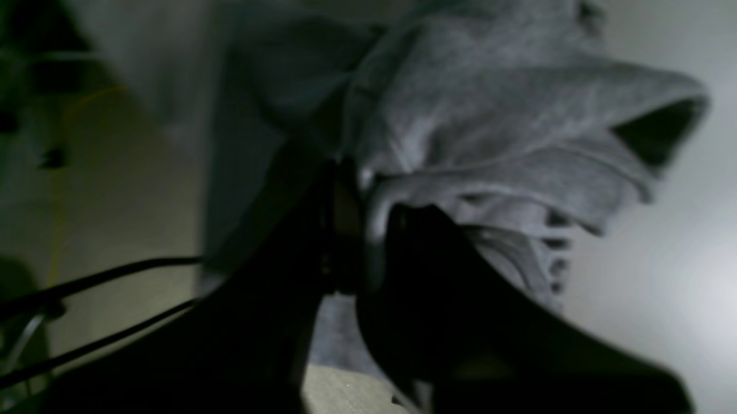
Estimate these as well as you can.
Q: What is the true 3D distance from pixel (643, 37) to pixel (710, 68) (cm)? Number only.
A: 4.0
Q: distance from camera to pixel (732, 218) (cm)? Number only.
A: 17.1
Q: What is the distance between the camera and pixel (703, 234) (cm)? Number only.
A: 17.3
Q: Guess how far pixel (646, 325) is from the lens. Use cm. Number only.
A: 17.5
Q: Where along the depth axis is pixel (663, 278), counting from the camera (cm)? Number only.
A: 17.5
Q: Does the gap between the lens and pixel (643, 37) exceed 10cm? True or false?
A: true
